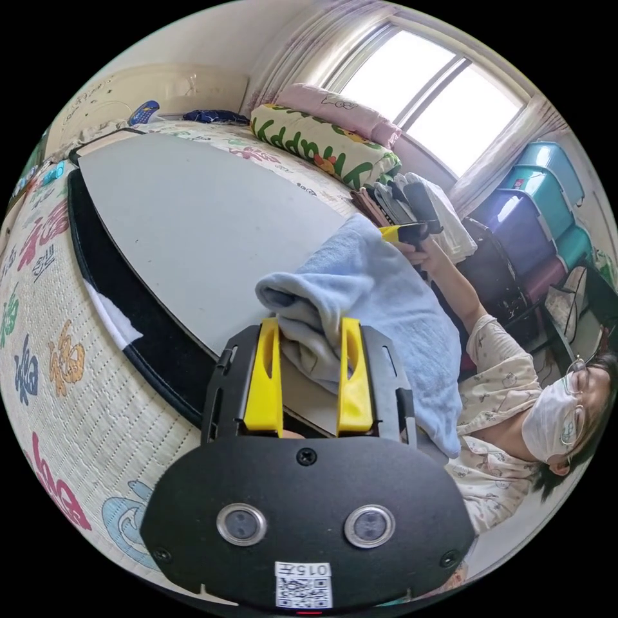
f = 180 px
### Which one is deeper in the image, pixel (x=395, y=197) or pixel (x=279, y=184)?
Pixel (x=395, y=197).

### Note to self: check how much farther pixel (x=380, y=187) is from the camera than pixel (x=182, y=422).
Roughly 560 mm.

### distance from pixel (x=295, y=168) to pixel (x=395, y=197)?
Roughly 496 mm.

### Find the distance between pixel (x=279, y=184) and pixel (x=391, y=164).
Roughly 926 mm.

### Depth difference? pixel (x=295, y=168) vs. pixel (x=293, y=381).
Roughly 519 mm.

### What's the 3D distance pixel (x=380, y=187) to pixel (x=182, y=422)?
Roughly 1000 mm.

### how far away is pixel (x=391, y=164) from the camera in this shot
Roughly 852 mm.

